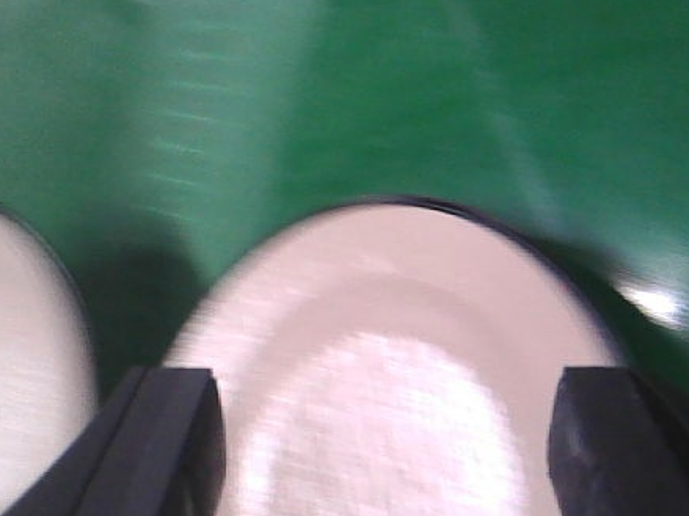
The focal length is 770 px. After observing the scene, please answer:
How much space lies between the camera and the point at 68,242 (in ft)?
1.599

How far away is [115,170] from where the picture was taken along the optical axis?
474 mm

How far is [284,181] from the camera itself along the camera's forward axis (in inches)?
15.09

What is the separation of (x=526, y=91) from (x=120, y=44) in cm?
30.2

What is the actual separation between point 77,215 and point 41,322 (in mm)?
130

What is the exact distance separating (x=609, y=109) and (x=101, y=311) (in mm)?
301

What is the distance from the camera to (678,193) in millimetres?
264

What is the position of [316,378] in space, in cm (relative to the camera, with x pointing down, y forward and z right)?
(5.1, 32.9, -1.2)

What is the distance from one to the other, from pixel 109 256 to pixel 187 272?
0.232 feet

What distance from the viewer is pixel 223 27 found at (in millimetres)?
440

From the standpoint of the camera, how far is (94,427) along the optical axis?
0.100 meters

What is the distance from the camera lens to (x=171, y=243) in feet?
1.395

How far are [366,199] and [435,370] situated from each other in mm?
74

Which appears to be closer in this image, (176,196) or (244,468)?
(244,468)

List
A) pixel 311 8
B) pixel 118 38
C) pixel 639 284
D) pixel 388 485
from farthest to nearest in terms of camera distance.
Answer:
pixel 118 38 > pixel 311 8 > pixel 388 485 > pixel 639 284

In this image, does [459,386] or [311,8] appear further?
[311,8]

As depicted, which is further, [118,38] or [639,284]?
[118,38]

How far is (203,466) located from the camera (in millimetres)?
104

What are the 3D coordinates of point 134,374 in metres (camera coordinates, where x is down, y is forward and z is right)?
(0.016, 0.108, -0.029)

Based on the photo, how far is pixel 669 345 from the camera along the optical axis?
25.7cm

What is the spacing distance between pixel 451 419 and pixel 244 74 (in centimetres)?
22.6

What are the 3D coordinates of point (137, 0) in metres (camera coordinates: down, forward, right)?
(-0.167, 0.502, -0.134)

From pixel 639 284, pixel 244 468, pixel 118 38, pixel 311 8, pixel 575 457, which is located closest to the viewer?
pixel 575 457
